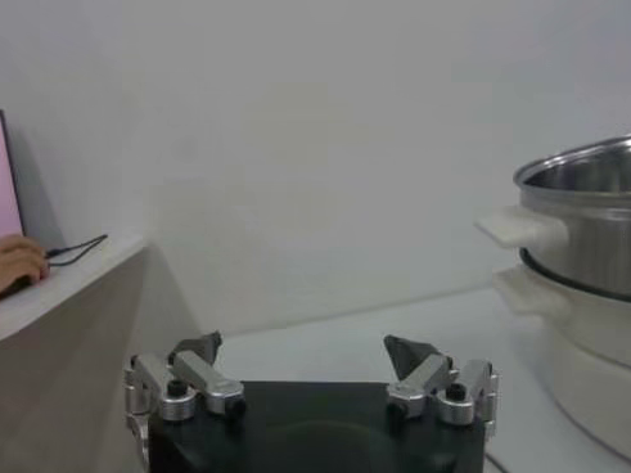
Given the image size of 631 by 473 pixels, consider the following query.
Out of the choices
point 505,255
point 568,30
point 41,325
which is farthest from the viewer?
point 41,325

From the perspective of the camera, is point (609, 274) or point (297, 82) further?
point (297, 82)

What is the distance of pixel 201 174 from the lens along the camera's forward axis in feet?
2.186

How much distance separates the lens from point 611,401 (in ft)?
1.110

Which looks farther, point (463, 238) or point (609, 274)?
point (463, 238)

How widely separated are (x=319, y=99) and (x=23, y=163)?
19.92 inches

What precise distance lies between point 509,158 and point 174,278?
56.5cm

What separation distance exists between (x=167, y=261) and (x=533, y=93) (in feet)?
2.032

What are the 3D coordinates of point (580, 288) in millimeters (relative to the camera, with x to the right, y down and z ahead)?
(196, 39, 325)

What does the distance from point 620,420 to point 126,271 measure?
2.222 ft

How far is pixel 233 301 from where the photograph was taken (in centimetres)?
71.5

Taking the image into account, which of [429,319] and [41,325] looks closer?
[429,319]

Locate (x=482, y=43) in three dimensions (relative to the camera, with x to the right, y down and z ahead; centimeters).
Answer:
(23.3, -27.1, 60.5)

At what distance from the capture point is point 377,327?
64.0 cm

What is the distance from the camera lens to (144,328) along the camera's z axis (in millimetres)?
734

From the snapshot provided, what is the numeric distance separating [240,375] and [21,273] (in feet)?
1.020

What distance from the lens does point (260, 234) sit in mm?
686

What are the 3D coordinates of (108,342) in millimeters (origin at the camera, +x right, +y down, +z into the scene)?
(-377, 193, 743)

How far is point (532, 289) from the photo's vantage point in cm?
37.0

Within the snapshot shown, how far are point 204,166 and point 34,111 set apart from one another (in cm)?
29.7

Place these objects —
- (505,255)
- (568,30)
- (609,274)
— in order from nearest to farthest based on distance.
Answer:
1. (609,274)
2. (568,30)
3. (505,255)

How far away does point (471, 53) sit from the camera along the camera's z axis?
0.609m

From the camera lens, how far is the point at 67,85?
643 mm
